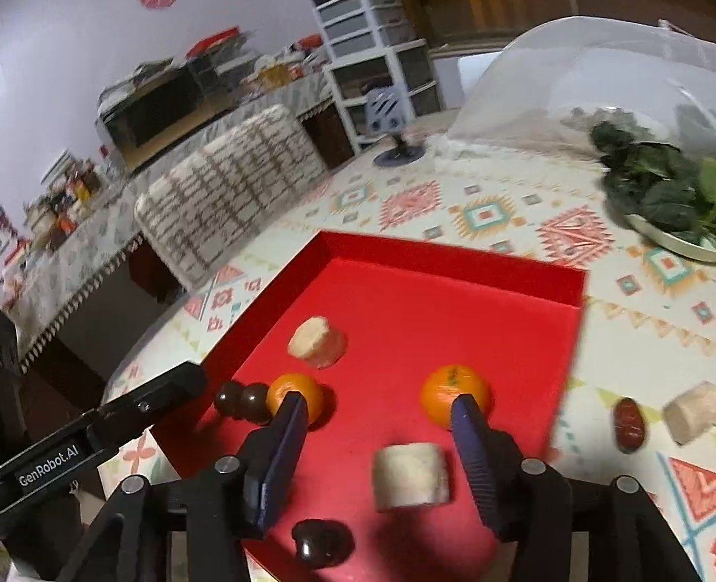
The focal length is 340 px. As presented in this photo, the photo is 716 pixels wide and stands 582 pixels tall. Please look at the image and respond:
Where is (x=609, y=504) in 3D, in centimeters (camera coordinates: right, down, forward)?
(6.0, 5.0, 5.1)

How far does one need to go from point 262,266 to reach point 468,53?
1.415m

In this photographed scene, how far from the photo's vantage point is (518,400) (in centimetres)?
16.9

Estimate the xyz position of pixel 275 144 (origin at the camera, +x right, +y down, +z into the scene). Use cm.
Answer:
(-17.8, -31.2, 65.2)

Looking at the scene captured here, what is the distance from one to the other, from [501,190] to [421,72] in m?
1.248

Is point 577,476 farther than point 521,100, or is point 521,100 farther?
point 521,100

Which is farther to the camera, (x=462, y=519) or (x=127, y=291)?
(x=127, y=291)

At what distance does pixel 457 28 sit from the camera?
117.0 cm

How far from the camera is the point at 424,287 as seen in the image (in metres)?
0.260

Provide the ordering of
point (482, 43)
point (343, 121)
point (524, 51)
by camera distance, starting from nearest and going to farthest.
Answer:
point (524, 51)
point (482, 43)
point (343, 121)

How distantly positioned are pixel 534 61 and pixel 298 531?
0.554 metres

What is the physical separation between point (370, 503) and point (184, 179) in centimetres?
60.4

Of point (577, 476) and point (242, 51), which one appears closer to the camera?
point (577, 476)

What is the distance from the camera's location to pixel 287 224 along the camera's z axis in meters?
0.436

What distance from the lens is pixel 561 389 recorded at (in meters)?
0.134

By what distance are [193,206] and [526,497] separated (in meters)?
0.643

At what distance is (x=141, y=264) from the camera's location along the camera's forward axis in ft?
4.342

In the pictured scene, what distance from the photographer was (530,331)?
0.198m

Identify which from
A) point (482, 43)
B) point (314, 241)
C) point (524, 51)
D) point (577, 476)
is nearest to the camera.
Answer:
point (577, 476)

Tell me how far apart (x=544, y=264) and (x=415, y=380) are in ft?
0.371

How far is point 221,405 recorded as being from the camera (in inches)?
8.68

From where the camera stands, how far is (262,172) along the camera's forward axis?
644mm

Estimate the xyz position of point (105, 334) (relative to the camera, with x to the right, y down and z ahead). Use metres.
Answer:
(-1.243, 0.188, 1.295)
